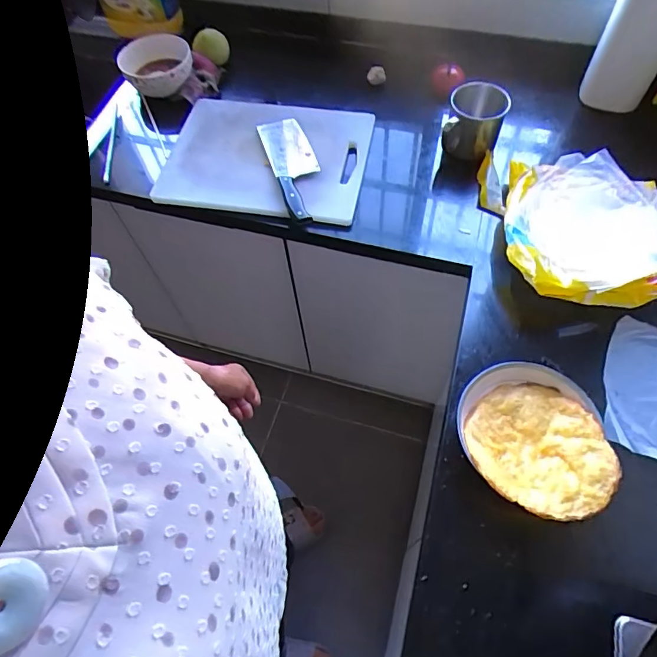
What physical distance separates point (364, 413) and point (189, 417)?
4.108 ft

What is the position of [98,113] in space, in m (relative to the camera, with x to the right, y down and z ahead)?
(-0.546, -0.509, 1.111)

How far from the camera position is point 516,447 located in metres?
0.617

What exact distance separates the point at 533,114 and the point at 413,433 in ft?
2.948

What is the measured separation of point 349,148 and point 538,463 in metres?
0.638

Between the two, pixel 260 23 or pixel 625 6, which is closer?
pixel 625 6

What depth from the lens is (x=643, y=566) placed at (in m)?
0.549

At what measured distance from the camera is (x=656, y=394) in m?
0.657

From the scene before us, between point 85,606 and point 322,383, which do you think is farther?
point 322,383

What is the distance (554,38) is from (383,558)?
4.249ft

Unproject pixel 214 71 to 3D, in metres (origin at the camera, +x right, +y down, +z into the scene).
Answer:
(-0.233, -0.524, 0.957)

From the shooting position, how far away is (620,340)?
2.273 feet

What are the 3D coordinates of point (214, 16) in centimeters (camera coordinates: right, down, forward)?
(-26.1, -71.5, 107.6)

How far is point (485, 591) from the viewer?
550 mm

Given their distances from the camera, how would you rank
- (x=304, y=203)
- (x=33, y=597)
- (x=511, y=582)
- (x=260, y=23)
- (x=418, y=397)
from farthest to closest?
1. (x=418, y=397)
2. (x=260, y=23)
3. (x=304, y=203)
4. (x=511, y=582)
5. (x=33, y=597)

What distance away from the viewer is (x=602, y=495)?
0.554m

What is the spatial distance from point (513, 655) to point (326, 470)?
0.874m

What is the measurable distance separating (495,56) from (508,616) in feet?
3.673

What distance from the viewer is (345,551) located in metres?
1.252

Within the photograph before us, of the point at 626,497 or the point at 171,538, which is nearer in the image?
the point at 171,538

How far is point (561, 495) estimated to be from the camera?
562mm

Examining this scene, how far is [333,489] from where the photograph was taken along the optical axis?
4.429 feet

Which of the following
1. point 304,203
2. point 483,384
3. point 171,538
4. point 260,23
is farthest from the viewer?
point 260,23
